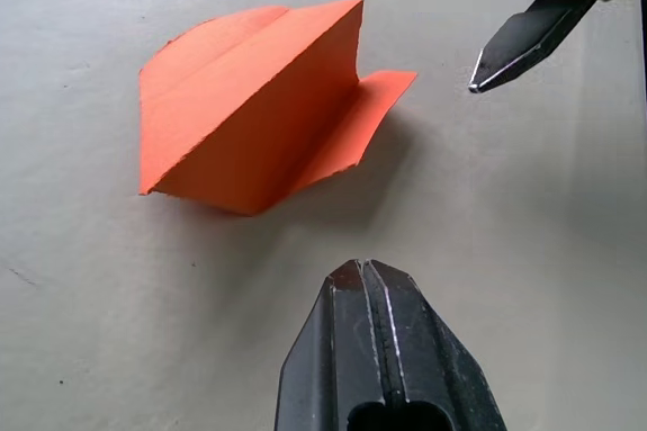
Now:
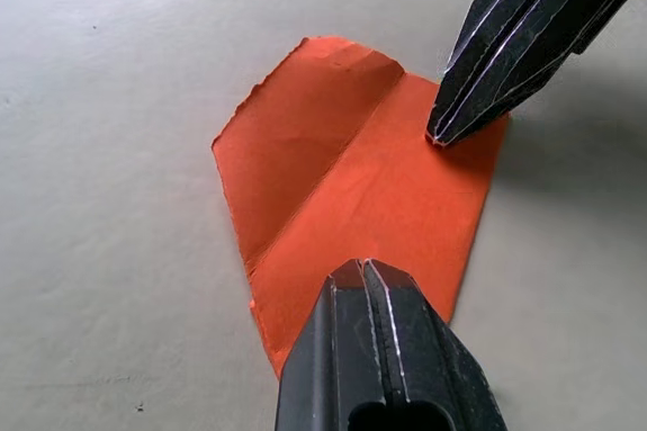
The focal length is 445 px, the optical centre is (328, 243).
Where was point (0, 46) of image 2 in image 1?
[72, 32]
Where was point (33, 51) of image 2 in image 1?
[97, 39]
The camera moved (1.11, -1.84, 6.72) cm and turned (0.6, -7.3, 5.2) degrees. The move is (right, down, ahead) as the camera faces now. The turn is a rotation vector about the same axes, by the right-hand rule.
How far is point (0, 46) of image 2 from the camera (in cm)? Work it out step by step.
Match in image 1: (72, 32)
Lens distortion: small
With the camera's turn undone = (72, 32) rotated by (-0.6, 7.3, -5.2) degrees = (127, 71)
Disparity in x = 127 − 0 = 127 px
Pixels from centre = 127 − 328 = -201 px
Depth = (focal length × move right − pixels from centre × move ahead) / disparity = (445 × 1.11 − (-201) × 6.72) / 127 = (493.95 − (-1350.72)) / 127 = 1844.67 / 127 = 14.5 cm
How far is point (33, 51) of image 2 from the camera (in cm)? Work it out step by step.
Match in image 1: (97, 39)
Lens distortion: small
With the camera's turn undone = (97, 39) rotated by (-0.6, 7.3, -5.2) degrees = (150, 74)
Disparity in x = 150 − 33 = 117 px
Pixels from centre = 150 − 328 = -178 px
Depth = (focal length × move right − pixels from centre × move ahead) / disparity = (445 × 1.11 − (-178) × 6.72) / 117 = (493.95 − (-1196.16)) / 117 = 1690.11 / 117 = 14.4 cm
